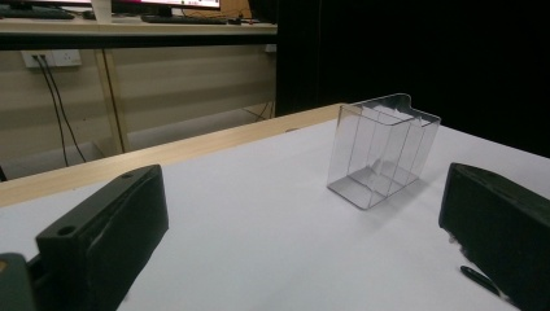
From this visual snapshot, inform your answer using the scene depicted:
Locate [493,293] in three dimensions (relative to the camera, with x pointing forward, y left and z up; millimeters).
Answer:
(223, -174, -110)

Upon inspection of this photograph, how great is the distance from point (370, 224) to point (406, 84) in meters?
0.921

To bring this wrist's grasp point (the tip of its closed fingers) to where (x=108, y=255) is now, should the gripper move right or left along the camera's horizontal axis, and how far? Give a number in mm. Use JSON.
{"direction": "left", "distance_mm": 44}

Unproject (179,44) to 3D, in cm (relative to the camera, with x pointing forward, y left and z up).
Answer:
(100.7, 34.5, 40.0)

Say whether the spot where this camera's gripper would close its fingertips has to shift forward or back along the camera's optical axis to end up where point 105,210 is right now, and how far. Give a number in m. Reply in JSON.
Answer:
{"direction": "back", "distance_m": 0.055}

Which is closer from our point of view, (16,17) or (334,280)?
(334,280)

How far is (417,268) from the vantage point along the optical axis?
0.787ft

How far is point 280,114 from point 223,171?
46.87 inches

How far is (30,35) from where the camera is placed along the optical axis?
74.3 cm

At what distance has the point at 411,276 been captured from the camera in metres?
0.232

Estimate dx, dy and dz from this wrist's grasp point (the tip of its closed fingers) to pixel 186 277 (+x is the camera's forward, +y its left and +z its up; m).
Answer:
(0.102, 0.078, -0.087)

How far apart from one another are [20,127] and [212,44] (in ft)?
2.637

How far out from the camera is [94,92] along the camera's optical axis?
3.955ft

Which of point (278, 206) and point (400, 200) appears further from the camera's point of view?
point (400, 200)

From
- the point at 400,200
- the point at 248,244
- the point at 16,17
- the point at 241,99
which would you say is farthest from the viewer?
the point at 241,99

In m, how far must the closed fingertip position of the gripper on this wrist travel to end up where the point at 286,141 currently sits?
0.333

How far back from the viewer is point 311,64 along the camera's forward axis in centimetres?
143.1

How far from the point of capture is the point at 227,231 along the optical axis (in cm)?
26.4

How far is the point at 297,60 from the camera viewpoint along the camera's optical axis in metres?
1.371

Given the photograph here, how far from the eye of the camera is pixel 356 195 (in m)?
0.309

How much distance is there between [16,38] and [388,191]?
3.163ft

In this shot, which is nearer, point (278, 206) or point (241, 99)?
point (278, 206)

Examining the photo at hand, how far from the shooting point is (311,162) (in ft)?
1.286

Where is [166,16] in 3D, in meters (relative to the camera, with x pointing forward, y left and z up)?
(1.642, 0.639, 0.821)

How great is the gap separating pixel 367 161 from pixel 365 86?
103.5 centimetres

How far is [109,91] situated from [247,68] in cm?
78.0

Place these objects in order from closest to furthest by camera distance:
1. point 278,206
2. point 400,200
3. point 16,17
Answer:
point 278,206, point 400,200, point 16,17
